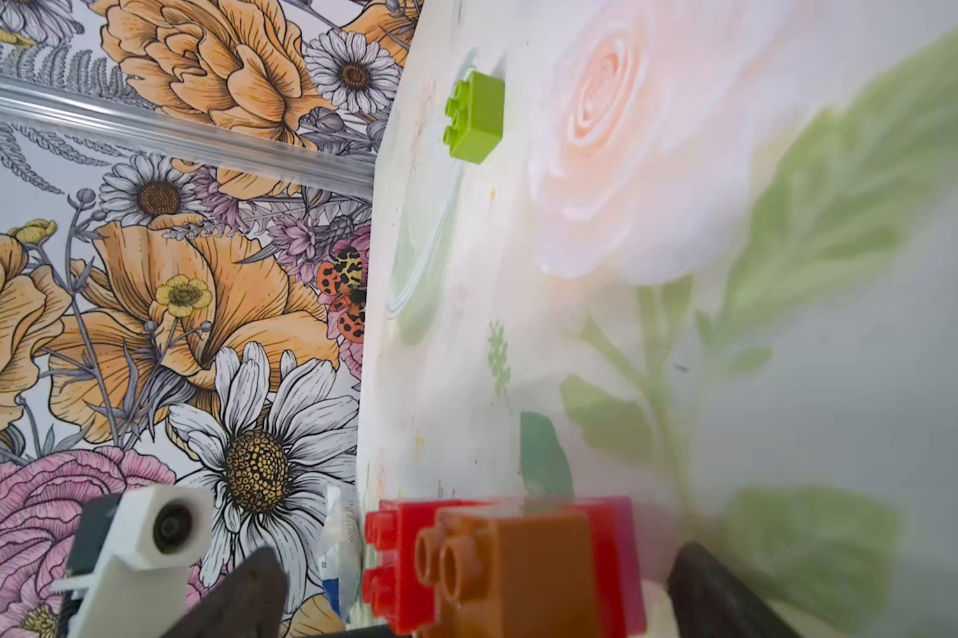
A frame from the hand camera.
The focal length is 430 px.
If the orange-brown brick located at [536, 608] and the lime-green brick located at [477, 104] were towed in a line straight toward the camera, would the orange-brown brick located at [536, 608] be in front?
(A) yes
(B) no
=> (A) yes
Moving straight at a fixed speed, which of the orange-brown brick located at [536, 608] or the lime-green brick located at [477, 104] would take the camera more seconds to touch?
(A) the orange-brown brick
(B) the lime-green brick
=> (B) the lime-green brick
